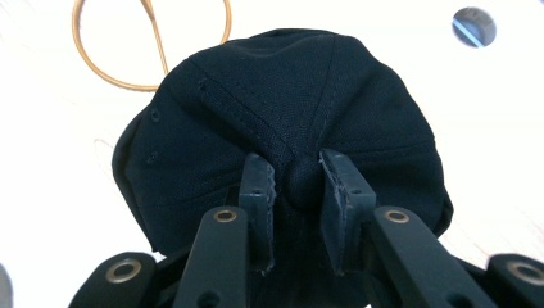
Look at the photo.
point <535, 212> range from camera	26.6 cm.
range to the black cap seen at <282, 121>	10.4 cm.
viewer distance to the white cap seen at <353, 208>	Not found.
